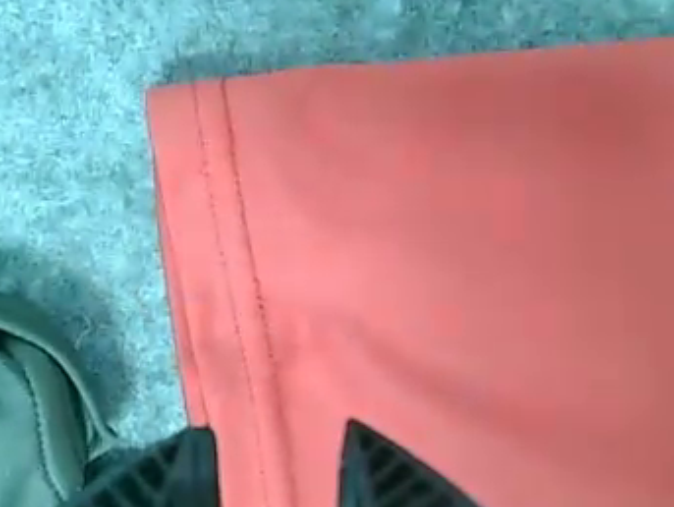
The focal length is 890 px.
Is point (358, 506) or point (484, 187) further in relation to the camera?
point (484, 187)

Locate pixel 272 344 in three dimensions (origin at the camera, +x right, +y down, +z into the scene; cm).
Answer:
(-1.5, 2.2, 20.9)

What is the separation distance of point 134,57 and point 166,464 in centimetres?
11.6

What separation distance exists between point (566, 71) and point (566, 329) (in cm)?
5.9

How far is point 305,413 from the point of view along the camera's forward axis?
21.1 cm

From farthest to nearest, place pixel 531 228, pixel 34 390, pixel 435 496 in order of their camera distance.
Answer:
pixel 531 228 > pixel 34 390 > pixel 435 496

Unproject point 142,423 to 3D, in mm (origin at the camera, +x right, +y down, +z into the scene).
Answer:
(-49, 43, 218)

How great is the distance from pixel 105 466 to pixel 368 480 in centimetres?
12.0

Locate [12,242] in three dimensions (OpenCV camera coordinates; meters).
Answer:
(-0.078, -0.003, 0.209)

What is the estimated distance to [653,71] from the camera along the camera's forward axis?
207 mm

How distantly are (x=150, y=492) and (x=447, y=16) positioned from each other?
13.4 centimetres

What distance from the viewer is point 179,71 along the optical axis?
0.673ft

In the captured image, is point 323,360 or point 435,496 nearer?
point 435,496

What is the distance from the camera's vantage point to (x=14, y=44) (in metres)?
0.202

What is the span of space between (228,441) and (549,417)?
0.254ft

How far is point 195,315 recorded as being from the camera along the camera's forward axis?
20.5cm

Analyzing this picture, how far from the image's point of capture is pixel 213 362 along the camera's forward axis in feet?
0.677

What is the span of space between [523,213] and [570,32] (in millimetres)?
41

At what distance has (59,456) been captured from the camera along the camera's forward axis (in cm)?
19.4

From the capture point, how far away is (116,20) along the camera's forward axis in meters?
0.203

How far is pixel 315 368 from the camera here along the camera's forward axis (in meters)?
0.210

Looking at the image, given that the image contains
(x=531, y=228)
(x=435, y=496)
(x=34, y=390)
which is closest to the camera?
(x=435, y=496)

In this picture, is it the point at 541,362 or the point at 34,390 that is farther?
the point at 541,362
